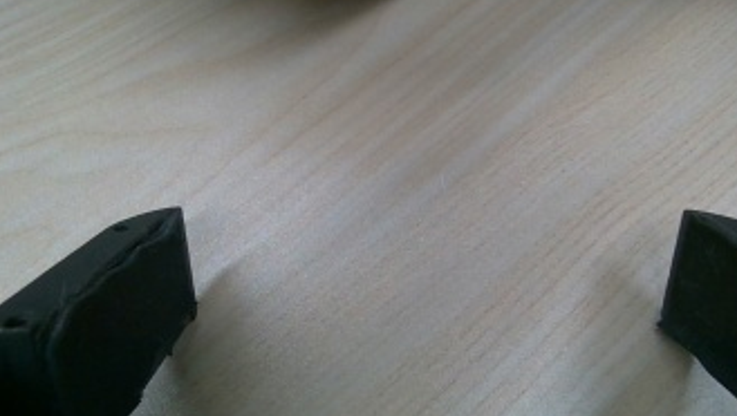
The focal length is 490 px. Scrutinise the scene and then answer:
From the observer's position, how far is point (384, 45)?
0.13 metres

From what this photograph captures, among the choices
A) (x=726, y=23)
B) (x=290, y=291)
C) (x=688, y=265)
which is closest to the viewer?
(x=688, y=265)

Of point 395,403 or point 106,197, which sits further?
point 106,197

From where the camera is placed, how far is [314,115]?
0.12 meters

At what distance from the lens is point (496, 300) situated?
9.9 centimetres

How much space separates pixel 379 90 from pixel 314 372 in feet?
0.23

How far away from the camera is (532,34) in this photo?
5.06 inches

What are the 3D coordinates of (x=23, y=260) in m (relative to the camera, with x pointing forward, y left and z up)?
(0.106, 0.074, -0.011)

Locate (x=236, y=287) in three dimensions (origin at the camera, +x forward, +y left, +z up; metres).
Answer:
(0.102, 0.027, -0.016)

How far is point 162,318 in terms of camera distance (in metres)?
0.08

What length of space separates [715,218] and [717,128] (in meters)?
0.05

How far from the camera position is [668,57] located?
0.12m

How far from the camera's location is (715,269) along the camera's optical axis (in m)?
0.07

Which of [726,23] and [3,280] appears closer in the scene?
[3,280]

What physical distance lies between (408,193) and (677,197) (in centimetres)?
6.1

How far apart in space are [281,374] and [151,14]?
4.14 inches

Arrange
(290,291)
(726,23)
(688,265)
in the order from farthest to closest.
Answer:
1. (726,23)
2. (290,291)
3. (688,265)

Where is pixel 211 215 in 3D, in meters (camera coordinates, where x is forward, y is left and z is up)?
(0.109, 0.035, -0.002)

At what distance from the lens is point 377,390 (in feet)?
0.30

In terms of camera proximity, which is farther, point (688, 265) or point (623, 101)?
point (623, 101)

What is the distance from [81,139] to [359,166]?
0.222 ft

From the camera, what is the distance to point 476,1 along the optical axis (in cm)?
13.5

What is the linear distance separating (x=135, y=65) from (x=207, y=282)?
6.5 centimetres
